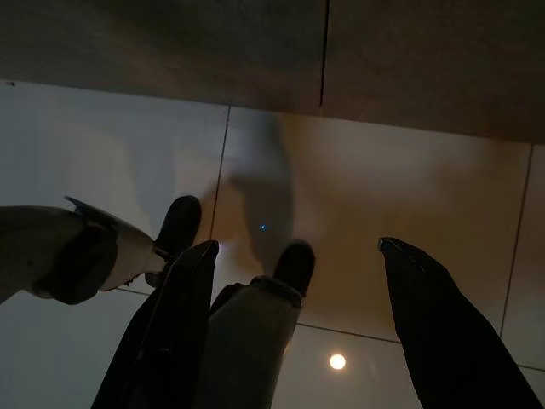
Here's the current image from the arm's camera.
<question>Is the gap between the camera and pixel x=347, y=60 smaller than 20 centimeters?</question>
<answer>no</answer>
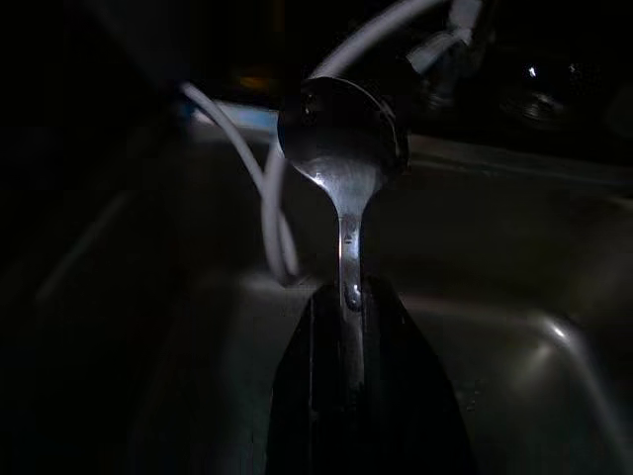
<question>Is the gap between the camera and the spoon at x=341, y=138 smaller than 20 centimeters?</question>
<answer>yes</answer>
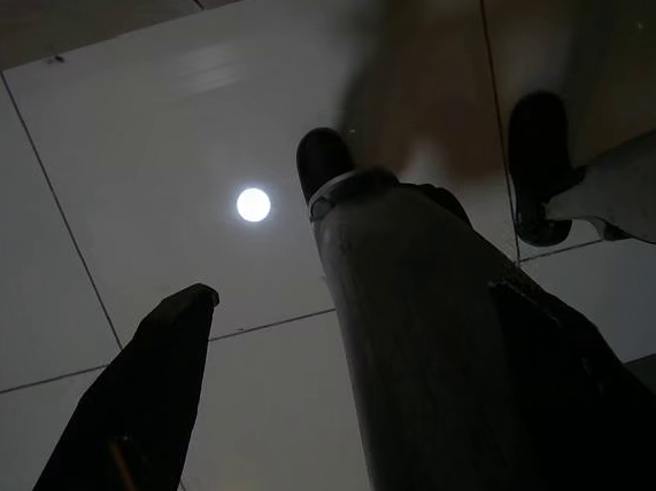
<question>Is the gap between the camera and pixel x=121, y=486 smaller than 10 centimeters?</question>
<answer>yes</answer>
